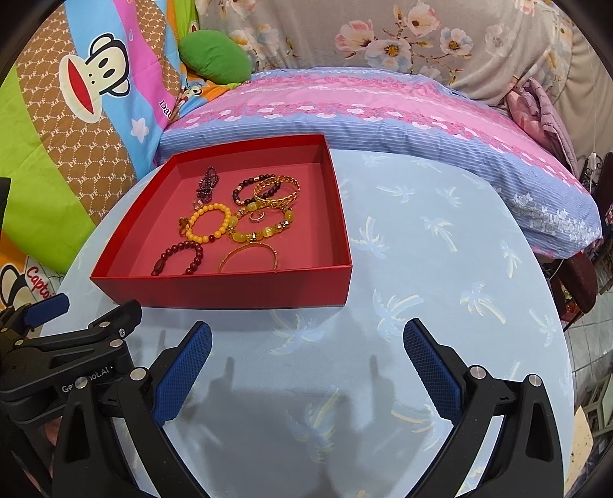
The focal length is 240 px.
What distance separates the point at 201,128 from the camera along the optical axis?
1.368 feet

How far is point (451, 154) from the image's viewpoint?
1.155ft

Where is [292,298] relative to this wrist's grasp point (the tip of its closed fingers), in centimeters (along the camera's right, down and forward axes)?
(-1.2, -0.6, 4.5)

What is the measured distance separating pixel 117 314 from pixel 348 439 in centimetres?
16.4

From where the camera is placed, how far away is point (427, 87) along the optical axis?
0.677 m

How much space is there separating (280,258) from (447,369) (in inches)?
6.95

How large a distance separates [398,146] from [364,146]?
0.205ft

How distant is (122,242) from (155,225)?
0.223ft

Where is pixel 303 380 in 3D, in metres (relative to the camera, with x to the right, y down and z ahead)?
(-0.003, 0.086, 0.151)

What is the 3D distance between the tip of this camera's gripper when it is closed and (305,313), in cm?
5.5

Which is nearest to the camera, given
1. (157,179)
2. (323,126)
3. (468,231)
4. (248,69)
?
(468,231)

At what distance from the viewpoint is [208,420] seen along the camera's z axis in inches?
5.16

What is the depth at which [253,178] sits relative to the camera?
0.306m

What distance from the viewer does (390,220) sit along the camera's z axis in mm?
247

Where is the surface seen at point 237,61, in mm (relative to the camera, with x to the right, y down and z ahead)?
(-277, -772, 667)

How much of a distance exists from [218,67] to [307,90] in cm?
39.8

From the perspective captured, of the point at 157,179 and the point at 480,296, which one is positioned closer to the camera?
the point at 480,296

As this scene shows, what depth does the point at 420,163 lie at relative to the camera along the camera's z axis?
0.336 meters

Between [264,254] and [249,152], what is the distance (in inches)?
7.16

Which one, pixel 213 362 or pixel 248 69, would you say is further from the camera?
pixel 248 69

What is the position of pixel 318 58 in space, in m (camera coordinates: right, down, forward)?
(0.052, -0.929, 0.814)

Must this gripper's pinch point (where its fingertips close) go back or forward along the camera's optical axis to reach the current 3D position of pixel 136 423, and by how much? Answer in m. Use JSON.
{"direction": "back", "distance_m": 0.091}

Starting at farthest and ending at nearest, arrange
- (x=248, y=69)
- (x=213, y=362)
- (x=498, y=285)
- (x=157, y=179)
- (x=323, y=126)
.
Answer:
(x=248, y=69)
(x=323, y=126)
(x=157, y=179)
(x=498, y=285)
(x=213, y=362)

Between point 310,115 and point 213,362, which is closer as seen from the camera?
point 213,362

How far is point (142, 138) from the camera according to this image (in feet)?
1.193

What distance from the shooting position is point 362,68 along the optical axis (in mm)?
814

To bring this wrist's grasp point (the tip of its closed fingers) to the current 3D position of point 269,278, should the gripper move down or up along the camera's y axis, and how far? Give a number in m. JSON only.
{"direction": "up", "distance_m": 0.023}
